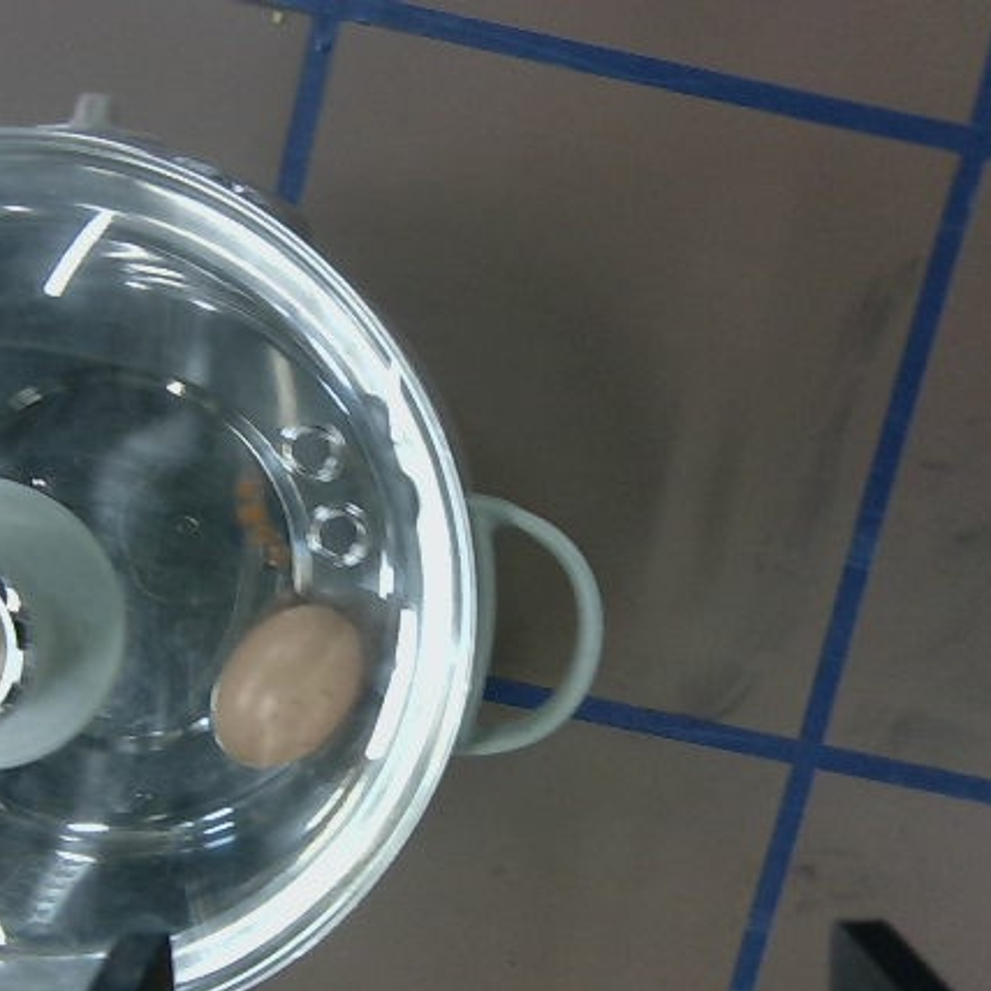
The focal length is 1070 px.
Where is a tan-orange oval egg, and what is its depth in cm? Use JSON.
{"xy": [285, 688], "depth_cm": 32.0}
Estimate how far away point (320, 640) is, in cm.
32.3
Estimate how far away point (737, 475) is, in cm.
39.8
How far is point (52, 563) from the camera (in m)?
0.259
